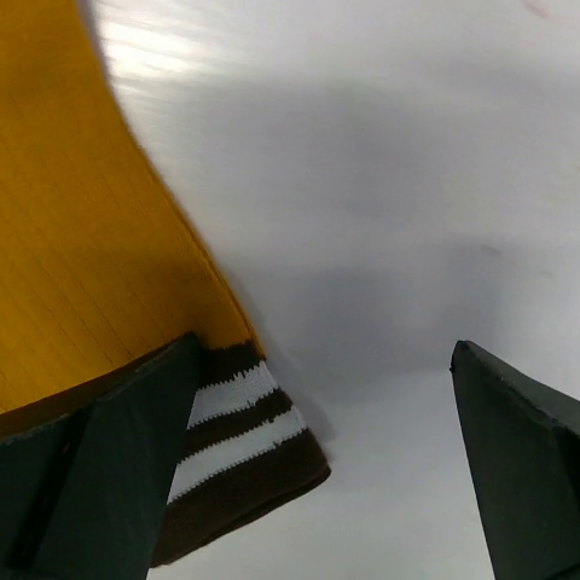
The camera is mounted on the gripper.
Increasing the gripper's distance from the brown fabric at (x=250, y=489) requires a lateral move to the right.
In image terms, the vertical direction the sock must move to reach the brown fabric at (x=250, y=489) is down.
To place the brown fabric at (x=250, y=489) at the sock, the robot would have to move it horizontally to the left in the image.
